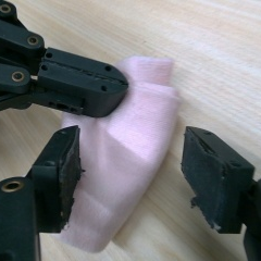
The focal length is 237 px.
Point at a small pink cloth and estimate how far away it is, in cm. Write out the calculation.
Pixel: (137, 125)
Edges: (73, 243), (145, 57)
Size in the image = sqrt((145 - 73)^2 + (243 - 57)^2) = 199 px
True size ≈ 9.9 cm
Distance = focal length * true size / size in the image = 237 * 9.9 / 199 = 11.8 cm
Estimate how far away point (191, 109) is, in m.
0.130
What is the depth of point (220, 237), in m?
0.106
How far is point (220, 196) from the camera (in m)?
0.068
